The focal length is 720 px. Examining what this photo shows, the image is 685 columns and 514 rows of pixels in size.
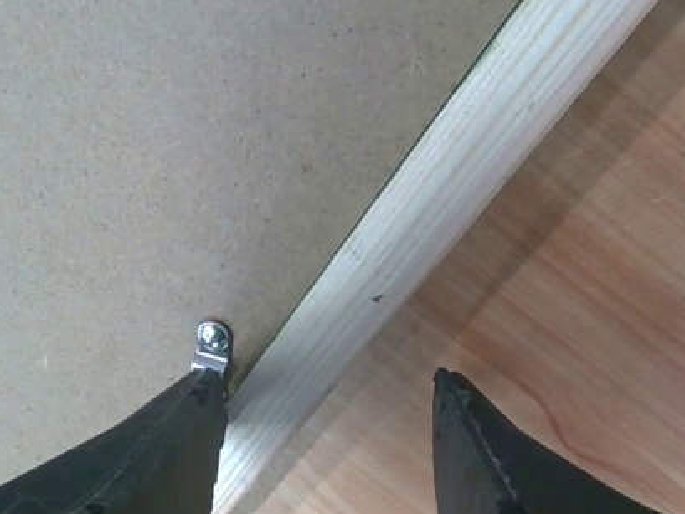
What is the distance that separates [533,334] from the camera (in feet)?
0.475

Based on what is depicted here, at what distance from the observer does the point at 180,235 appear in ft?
0.507

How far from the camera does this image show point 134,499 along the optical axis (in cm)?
8.7

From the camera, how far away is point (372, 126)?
5.26 inches

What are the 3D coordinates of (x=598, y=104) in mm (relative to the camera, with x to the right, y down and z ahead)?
(45, -26, 126)

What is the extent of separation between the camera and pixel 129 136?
149mm

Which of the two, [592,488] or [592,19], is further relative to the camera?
[592,19]

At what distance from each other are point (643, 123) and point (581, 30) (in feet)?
0.068

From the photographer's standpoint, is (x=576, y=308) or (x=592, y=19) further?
(x=576, y=308)

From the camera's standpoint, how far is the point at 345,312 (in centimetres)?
14.5

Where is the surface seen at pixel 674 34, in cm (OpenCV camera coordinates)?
(5.4, -3.6, 11.9)

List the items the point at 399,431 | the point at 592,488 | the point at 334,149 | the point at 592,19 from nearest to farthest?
the point at 592,488 → the point at 592,19 → the point at 334,149 → the point at 399,431

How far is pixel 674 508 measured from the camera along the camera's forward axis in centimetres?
15.0

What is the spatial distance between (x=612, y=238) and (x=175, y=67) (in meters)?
0.089

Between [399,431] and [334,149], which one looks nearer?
[334,149]

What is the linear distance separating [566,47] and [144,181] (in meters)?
0.087

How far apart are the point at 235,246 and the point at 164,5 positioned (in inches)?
1.90

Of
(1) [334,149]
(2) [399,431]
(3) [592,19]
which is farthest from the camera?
(2) [399,431]

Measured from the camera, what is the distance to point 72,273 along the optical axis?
166 mm

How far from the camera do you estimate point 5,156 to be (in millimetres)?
160

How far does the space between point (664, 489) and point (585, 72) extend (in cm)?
8.9

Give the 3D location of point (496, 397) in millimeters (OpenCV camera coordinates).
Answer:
(33, 30, 152)

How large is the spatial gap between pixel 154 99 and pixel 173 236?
0.029 metres
